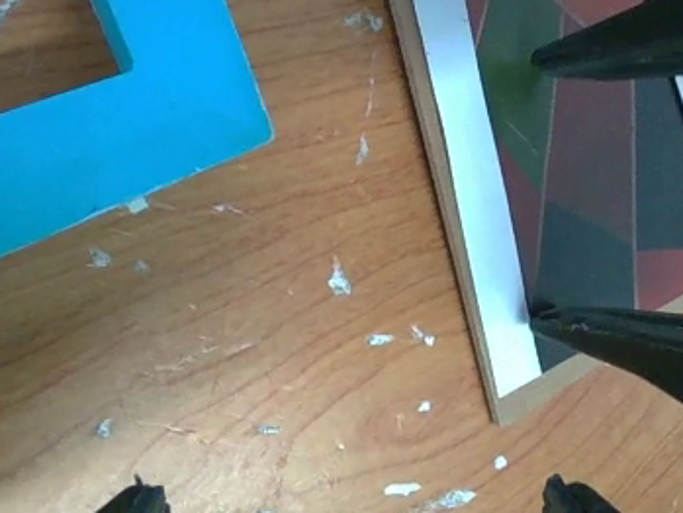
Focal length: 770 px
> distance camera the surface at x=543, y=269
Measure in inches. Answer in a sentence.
The distance between the lens and the surface at x=543, y=269 is 7.9 inches.
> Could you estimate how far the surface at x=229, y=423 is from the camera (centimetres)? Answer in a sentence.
Seen from the camera, the surface at x=229, y=423 lies at a depth of 15.4 centimetres.
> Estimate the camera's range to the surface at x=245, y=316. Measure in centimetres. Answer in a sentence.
The distance from the camera to the surface at x=245, y=316 is 15.6 centimetres.
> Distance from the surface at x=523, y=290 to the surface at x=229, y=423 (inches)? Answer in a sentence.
The distance separating the surface at x=229, y=423 and the surface at x=523, y=290 is roughly 3.3 inches.
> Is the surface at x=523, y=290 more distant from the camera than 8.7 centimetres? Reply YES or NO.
YES
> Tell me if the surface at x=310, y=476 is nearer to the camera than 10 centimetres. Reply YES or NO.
NO
